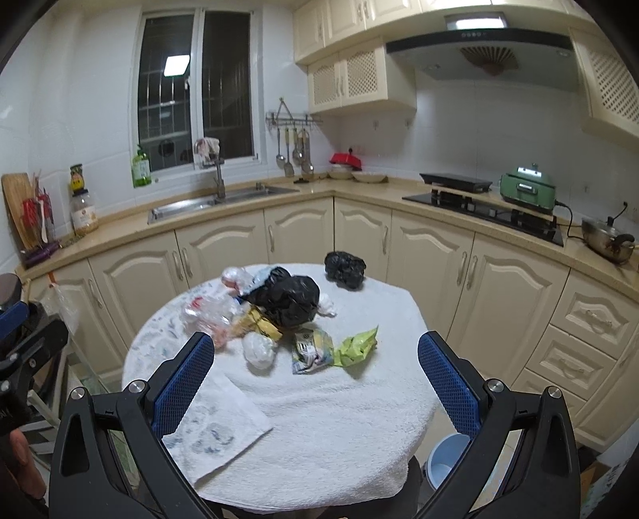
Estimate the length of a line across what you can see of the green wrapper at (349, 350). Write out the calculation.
Physical size ≈ 7.1 cm
Edges: (333, 357), (377, 341)
Apparent size = √((377 − 333)² + (357 − 341)²) = 47 px
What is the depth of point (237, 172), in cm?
157.5
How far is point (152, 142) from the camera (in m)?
1.232
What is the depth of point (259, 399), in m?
0.294
